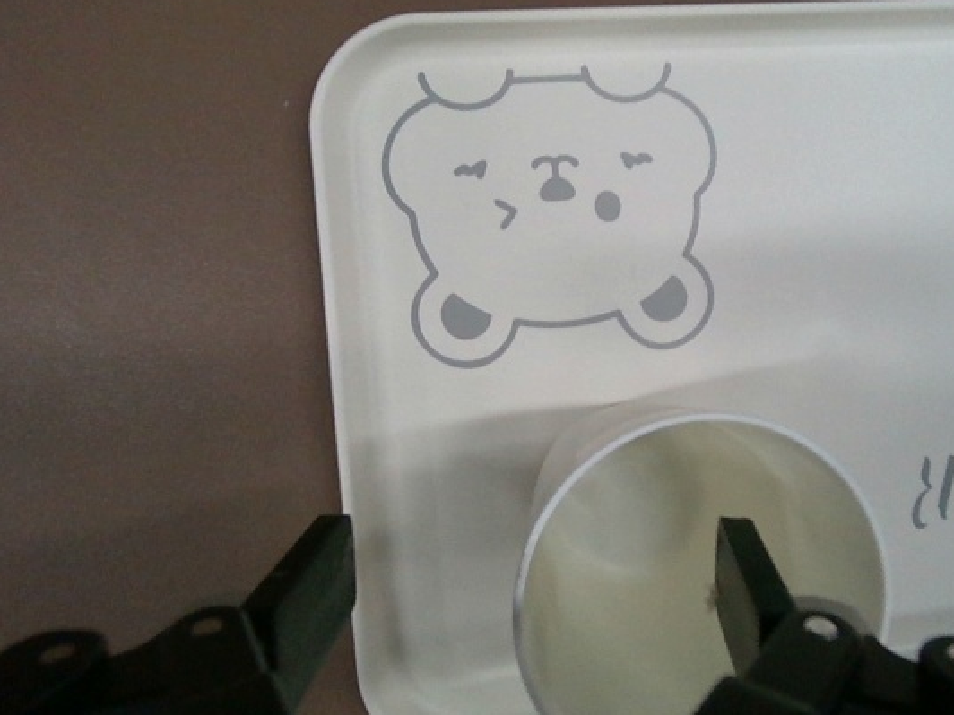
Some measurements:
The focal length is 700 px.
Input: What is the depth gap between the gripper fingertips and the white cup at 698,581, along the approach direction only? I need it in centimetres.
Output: 3.2
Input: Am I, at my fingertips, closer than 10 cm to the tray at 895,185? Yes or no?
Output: no
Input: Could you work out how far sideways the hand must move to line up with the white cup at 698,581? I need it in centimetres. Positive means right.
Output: +4.5
